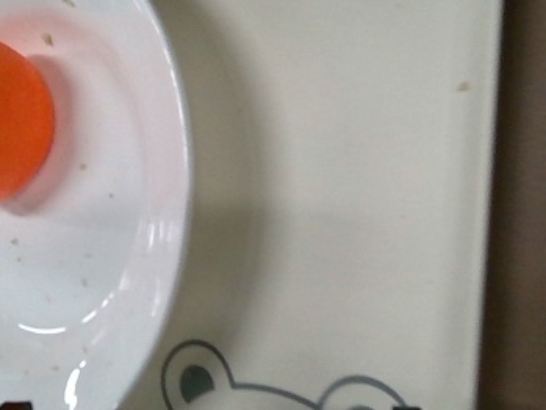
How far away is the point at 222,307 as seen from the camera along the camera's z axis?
0.734 ft

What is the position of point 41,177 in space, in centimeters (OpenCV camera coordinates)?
(-9.3, -1.1, 24.0)

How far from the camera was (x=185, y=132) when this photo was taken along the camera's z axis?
7.44 inches

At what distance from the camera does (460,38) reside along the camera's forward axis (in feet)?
0.598

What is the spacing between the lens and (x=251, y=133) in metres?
0.222

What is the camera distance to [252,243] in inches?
8.61

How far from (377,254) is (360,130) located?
0.133 ft

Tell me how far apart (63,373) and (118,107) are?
0.102 metres

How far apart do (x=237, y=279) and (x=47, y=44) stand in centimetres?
11.7

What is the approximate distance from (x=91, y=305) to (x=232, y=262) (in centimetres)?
5.7

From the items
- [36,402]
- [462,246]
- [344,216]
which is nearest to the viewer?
[462,246]

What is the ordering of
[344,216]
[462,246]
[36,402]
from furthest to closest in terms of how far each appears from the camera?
1. [36,402]
2. [344,216]
3. [462,246]

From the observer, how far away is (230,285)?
0.223m

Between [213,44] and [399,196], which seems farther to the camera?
[213,44]

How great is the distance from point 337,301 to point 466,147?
0.209ft

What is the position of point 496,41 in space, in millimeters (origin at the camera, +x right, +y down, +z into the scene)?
(64, -47, 175)

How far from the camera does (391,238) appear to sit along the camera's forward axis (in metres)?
0.191

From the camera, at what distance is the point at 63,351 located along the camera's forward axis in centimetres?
23.1

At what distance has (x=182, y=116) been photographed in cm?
19.0

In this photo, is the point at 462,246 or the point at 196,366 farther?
the point at 196,366

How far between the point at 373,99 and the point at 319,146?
0.078 feet

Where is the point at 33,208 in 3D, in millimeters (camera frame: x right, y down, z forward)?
(-98, 2, 245)

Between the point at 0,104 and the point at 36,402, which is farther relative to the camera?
the point at 36,402
